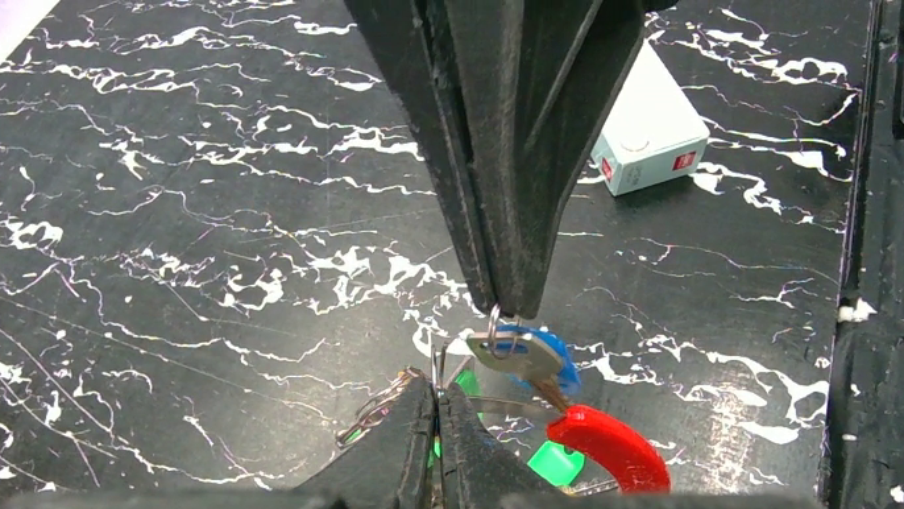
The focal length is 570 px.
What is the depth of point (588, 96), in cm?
13.6
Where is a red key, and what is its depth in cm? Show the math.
Location: (588, 431)
Edges: (603, 466), (630, 428)
Size in the image = sqrt((630 - 603)**2 + (466 - 428)**2) = 47 px
True size ~ 1.4 cm
Distance from the camera = focal length * true size / size in the image = 570 * 1.4 / 47 = 17.0 cm
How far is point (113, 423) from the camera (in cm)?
33.6
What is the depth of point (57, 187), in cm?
43.5
